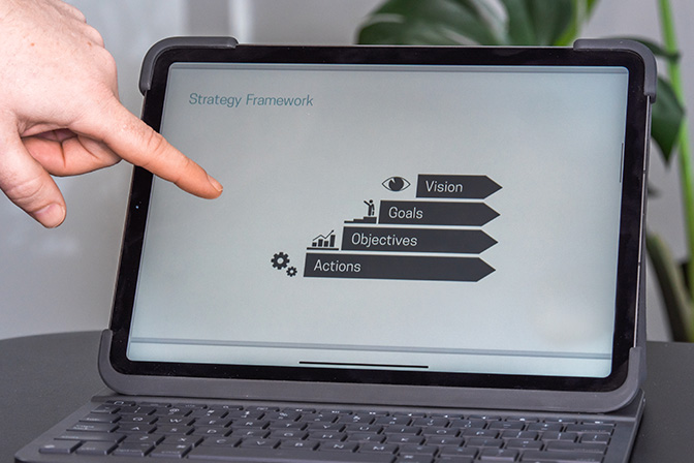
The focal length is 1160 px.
Prompt: Width across the tablet case at (391,389), please. Report lengths in cm.
Response: 25 cm

Prompt: How long is it, the tablet screen at (387,219)? Report lengths in cm.
Response: 23 cm

Prompt: What's the camera depth reading for the tablet bezel at (403,58)? Report lengths in cm.
Response: 59 cm

Prompt: What size is the tablet bezel at (403,58) along its longest edge? Report lengths in cm.
Response: 25 cm

Prompt: What's the straight distance from the tablet screen at (387,219) over to the tablet case at (391,389)? Report lengths in cm.
Response: 9 cm

Prompt: Please tell me how long the keyboard key at (91,436) is. Report lengths in cm.
Response: 3 cm

